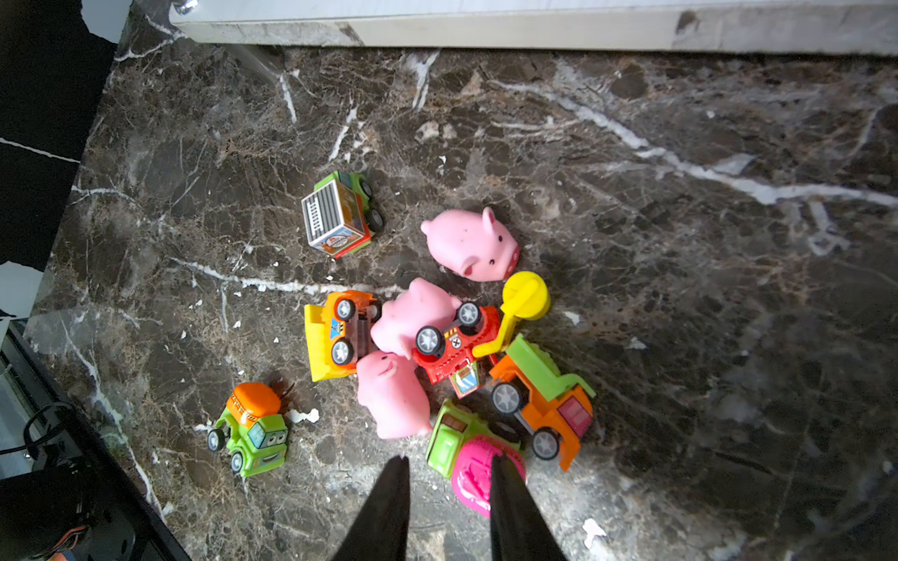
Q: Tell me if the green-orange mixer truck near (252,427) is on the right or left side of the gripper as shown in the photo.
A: Left.
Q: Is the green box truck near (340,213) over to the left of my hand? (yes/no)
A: Yes.
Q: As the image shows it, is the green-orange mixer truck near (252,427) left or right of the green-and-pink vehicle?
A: Left.
